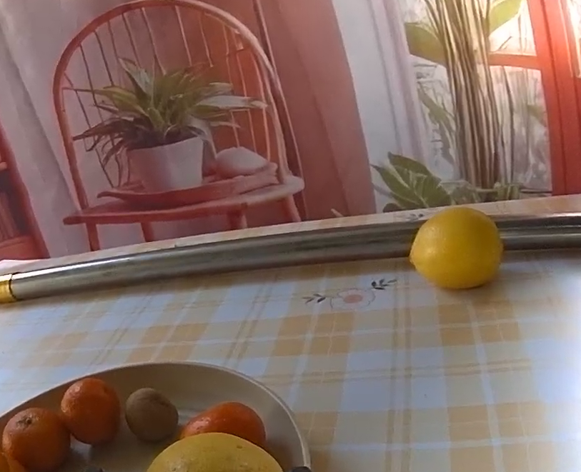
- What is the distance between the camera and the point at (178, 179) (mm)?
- about 900 mm
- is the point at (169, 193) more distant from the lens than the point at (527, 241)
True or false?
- true
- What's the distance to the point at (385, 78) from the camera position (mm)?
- about 763 mm
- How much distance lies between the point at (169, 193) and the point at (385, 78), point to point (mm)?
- about 416 mm
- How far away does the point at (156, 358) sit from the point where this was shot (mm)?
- about 345 mm
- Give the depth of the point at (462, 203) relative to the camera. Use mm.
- about 795 mm
